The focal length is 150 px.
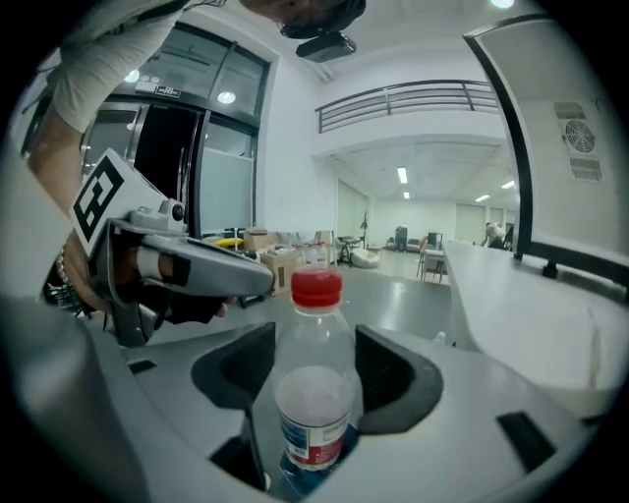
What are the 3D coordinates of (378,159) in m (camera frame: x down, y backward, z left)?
(-2.417, -3.305, -1.600)

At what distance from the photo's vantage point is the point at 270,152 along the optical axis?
6.951 ft

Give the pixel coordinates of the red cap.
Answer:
(317, 288)

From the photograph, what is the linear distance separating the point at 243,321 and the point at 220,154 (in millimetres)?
2326

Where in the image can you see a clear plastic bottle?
(315, 407)

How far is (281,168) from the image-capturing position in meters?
2.36

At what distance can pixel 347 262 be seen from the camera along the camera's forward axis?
173.90 inches

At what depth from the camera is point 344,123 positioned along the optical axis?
8.204 ft

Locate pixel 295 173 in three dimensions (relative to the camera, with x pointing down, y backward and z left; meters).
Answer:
(-1.535, -2.643, 0.421)

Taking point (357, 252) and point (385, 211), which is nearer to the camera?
point (357, 252)

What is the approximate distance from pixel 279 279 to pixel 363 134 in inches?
111.75

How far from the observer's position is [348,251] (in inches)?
164.81

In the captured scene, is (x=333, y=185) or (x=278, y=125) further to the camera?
(x=333, y=185)

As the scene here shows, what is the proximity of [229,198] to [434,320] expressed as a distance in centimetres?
305.8

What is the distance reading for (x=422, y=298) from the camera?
1.60 m

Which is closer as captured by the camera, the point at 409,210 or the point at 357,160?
the point at 357,160

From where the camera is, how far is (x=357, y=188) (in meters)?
5.35

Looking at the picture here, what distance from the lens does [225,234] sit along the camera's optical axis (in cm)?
208.9

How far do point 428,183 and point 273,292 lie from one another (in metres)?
5.60
